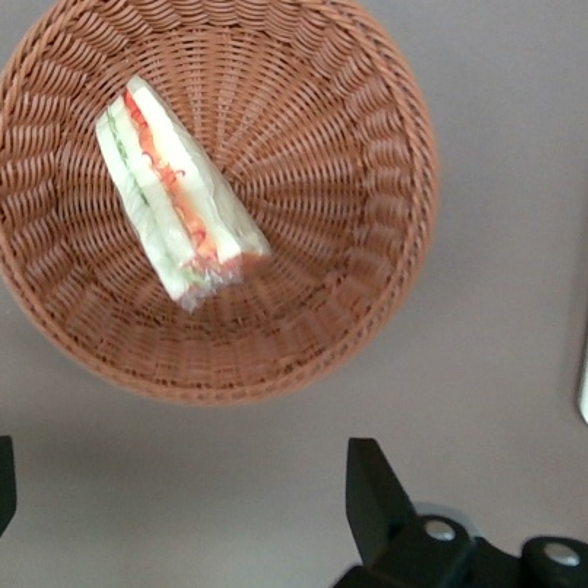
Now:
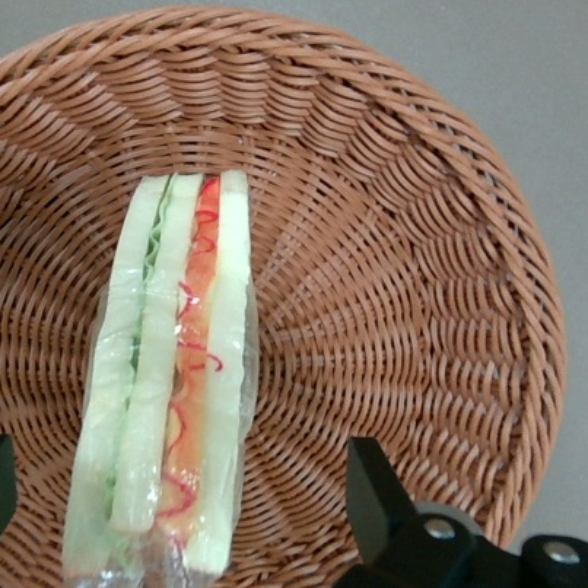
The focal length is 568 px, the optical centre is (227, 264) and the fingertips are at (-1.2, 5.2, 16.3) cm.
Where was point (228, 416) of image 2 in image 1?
[199, 188]
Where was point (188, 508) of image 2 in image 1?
[205, 237]
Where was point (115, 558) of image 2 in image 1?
[192, 277]
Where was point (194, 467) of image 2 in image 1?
[196, 218]
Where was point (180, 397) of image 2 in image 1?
[174, 198]
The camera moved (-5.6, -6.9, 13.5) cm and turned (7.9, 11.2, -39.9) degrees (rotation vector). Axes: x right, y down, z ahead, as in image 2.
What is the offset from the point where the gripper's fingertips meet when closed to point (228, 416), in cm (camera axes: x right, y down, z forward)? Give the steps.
Same point in image 1: (199, 188)
Lens distortion: small
Corrected for the turn = (199, 188) rotated by (-7.9, -11.2, 39.9) degrees = (125, 222)
Shift in y = 222 - 416 = -194 px
Pixels from centre = 222 - 264 = -42 px
Depth = (focal length * move down - pixels from centre * move ahead) / shift = (568 * (-6.9) - (-42) * 13.5) / (-194) = (-3919.2 - (-567)) / (-194) = -3352.2 / (-194) = 17.3 cm
Right of the camera = (x - centre x) * depth / focal length = (228 - 227) * 17.3 / 568 = 0.0 cm
Down from the camera = (y - centre y) * depth / focal length = (416 - 264) * 17.3 / 568 = 4.6 cm
From the fingertips = (right, down, depth) - fingertips = (0.0, 4.6, 17.3) - (-1.2, 5.2, 16.3) = (1.2, -0.6, 1.0) cm
Would the fingertips close on that exact spot? maybe
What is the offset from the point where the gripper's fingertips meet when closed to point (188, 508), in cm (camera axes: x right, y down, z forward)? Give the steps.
Same point in image 1: (205, 237)
Lens distortion: small
Corrected for the turn = (205, 237) rotated by (-7.9, -11.2, 39.9) degrees = (97, 264)
Shift in y = 264 - 508 = -244 px
Pixels from centre = 264 - 264 = 0 px
Depth = (focal length * move down - pixels from centre * move ahead) / shift = (568 * (-6.9) - 0 * 13.5) / (-244) = (-3919.2 - 0) / (-244) = -3919.2 / (-244) = 16.1 cm
Right of the camera = (x - centre x) * depth / focal length = (188 - 227) * 16.1 / 568 = -1.1 cm
Down from the camera = (y - centre y) * depth / focal length = (508 - 264) * 16.1 / 568 = 6.9 cm
From the fingertips = (right, down, depth) - fingertips = (-1.1, 6.9, 16.1) - (-1.2, 5.2, 16.3) = (0.1, 1.7, -0.2) cm
Would the fingertips close on that exact spot? maybe
